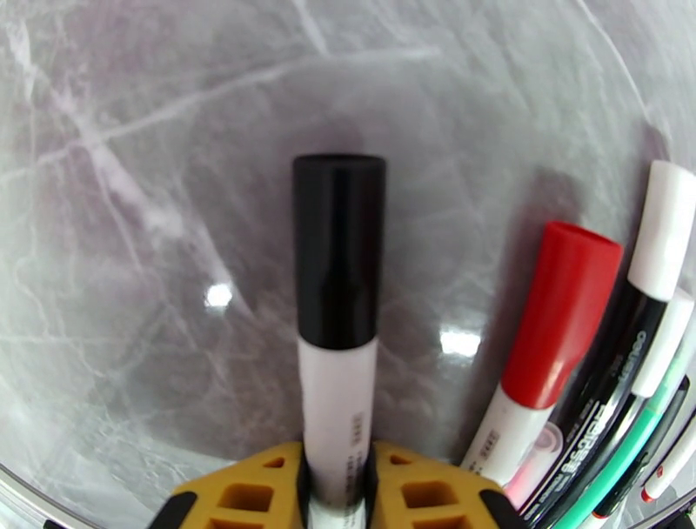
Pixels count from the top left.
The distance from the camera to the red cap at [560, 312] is 0.060 meters.
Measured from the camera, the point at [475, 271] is 0.072 meters away.
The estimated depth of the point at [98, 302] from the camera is 0.073 meters.
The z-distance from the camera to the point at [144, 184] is 0.063 meters.
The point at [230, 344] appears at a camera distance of 0.077 meters.
